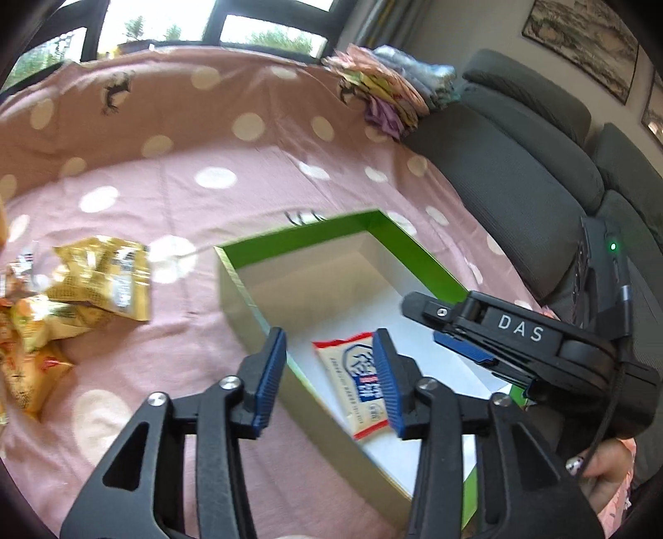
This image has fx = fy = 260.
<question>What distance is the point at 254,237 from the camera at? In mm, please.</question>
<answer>The camera is 197 millimeters from the point at 254,237.</answer>
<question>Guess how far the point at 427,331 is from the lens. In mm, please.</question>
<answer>The camera is 281 millimeters from the point at 427,331.</answer>
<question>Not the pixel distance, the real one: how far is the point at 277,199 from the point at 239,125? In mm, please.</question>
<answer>About 241 millimeters, straight-line.</answer>
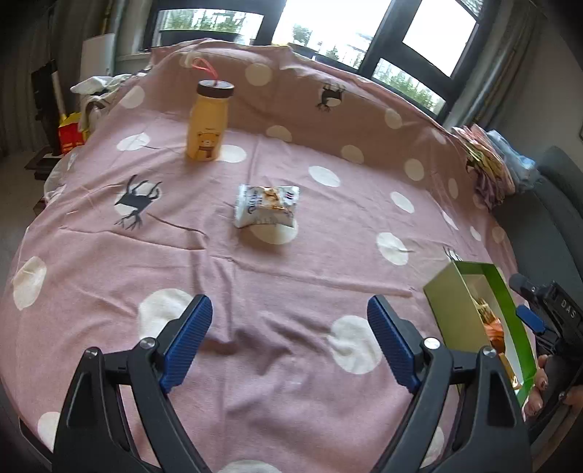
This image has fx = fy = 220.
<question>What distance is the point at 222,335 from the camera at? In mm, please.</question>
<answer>The camera is 178 millimeters from the point at 222,335.</answer>
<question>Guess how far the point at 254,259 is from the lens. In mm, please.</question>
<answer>The camera is 251 millimeters from the point at 254,259.</answer>
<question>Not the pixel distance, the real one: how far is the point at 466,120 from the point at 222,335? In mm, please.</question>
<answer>About 1559 millimeters, straight-line.</answer>
